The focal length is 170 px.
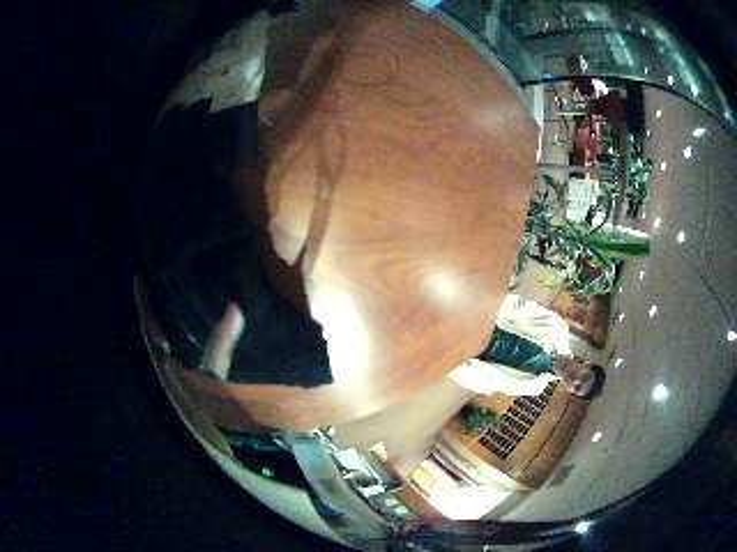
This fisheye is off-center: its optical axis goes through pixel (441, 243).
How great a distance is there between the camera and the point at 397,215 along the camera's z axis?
16.7 centimetres

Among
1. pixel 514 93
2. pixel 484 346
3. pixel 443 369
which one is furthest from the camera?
pixel 484 346

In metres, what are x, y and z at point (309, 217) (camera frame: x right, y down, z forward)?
(-0.104, -0.020, 0.115)

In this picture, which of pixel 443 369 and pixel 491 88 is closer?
pixel 491 88

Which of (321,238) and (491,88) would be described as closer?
(321,238)

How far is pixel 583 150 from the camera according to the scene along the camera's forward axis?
3.157m

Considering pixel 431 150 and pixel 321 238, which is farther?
pixel 431 150

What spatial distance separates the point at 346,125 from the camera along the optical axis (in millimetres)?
111

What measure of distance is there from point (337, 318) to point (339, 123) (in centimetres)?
17.9

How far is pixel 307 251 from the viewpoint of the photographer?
0.390 feet

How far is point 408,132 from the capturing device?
0.148m

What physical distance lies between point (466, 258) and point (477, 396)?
5.002 meters

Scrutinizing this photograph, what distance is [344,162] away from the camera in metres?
0.121

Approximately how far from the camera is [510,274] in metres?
0.392

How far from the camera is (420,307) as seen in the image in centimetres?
22.2

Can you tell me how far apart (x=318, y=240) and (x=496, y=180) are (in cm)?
25.2

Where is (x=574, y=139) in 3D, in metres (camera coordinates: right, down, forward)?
(3.391, -2.666, 3.272)

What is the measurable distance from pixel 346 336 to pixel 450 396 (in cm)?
330.7

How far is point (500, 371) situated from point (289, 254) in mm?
890

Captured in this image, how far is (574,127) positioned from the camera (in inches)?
125.82

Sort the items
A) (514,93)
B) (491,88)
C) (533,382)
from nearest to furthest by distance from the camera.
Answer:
(491,88)
(514,93)
(533,382)

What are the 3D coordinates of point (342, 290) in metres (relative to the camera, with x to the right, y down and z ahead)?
(-0.095, 0.046, 0.147)

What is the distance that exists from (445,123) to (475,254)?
191 millimetres
